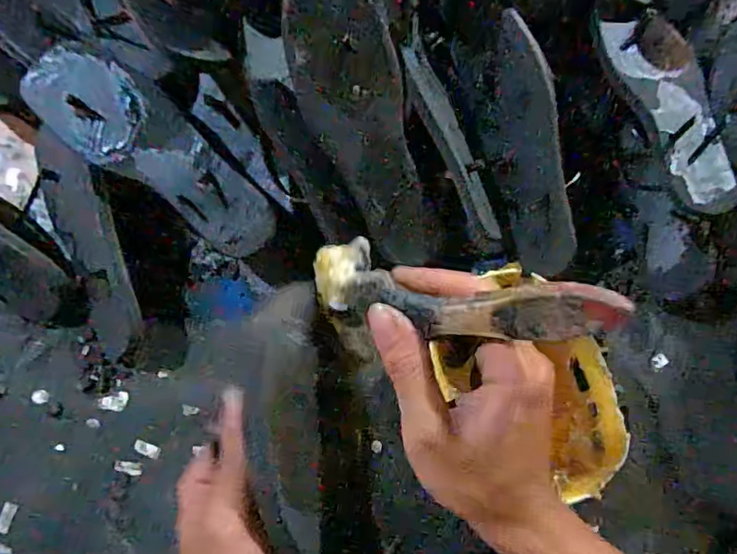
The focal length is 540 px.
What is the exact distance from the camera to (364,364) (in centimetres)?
27.5

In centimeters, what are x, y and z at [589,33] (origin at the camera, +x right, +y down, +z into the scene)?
(20.0, -21.4, 49.5)

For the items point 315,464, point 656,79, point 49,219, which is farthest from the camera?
point 49,219

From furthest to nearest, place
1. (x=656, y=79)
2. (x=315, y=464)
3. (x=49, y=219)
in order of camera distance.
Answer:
(x=49, y=219) → (x=656, y=79) → (x=315, y=464)

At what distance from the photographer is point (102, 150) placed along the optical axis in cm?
50.3

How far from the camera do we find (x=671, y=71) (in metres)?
0.486

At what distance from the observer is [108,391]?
51.7 cm

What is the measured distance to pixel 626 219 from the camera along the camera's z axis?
20.11 inches

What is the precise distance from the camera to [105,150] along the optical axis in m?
0.502

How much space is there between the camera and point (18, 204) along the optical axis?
0.585 metres

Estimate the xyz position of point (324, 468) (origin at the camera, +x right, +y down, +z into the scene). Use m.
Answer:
(-0.021, 0.096, 0.267)

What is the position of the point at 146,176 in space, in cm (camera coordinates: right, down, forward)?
(-18.7, -8.2, 50.3)

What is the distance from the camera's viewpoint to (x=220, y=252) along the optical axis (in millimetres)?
515

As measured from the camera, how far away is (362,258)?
0.275m

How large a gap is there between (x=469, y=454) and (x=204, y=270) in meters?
0.351

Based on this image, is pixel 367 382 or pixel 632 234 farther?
pixel 632 234

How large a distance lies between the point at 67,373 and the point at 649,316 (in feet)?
1.819

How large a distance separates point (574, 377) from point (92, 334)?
17.08 inches

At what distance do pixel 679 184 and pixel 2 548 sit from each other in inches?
25.81

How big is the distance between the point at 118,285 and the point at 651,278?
494mm

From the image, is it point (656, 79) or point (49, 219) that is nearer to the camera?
point (656, 79)

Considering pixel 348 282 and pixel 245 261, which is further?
pixel 245 261
